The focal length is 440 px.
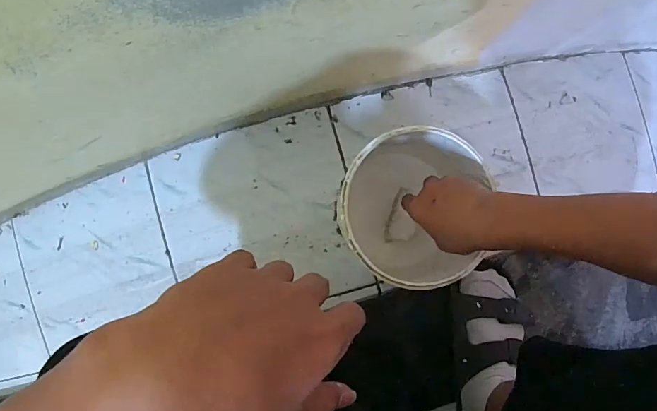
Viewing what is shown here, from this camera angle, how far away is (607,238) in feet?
0.926

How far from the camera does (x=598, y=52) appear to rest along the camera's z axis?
26.99 inches

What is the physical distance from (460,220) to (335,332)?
0.250 metres

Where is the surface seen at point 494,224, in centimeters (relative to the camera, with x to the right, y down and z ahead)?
(15.1, 1.5, 37.5)

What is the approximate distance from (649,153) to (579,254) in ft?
1.938

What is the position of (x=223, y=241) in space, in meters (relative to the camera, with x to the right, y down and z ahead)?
(-0.161, 0.054, 0.652)

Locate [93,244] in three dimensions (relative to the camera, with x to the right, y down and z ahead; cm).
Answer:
(-38.9, 5.7, 64.3)

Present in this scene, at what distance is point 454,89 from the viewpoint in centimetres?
66.9

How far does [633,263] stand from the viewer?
263 millimetres

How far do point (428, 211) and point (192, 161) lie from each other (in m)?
0.385

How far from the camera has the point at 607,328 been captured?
630 millimetres

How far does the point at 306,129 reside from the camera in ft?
2.153

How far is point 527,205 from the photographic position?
34.8 cm

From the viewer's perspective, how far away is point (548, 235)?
0.329m

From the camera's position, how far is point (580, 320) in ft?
2.068
